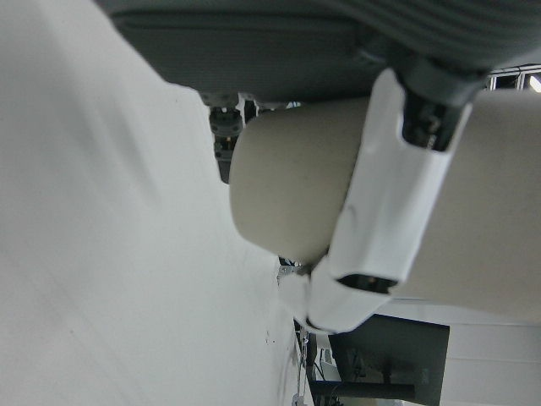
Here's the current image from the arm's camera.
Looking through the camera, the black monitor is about 114 cm away.
